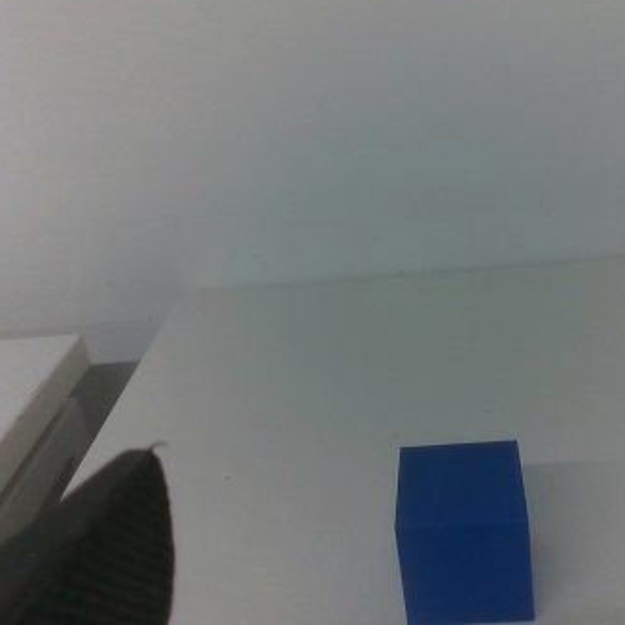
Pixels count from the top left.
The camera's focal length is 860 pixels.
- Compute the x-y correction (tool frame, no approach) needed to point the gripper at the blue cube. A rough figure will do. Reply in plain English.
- Shift it 2 centimetres right and 12 centimetres down.
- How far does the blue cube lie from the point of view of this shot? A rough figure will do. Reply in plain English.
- Close to 31 centimetres.
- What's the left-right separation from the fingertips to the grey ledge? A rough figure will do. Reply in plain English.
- I'd say 23 centimetres left.
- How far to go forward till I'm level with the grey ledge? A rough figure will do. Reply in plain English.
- Approximately 32 centimetres.
